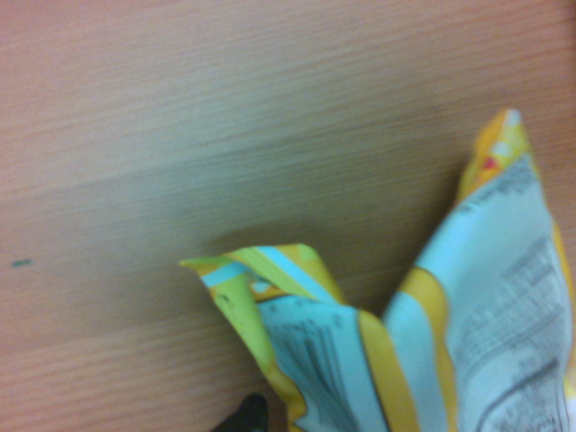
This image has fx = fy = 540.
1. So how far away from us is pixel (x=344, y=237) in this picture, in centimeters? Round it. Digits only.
14
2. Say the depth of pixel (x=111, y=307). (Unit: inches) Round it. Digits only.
5
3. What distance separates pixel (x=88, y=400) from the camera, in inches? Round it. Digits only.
5
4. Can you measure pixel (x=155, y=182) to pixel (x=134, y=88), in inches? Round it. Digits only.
1
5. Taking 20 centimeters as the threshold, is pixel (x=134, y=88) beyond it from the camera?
No
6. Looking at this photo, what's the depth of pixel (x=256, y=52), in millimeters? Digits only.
131
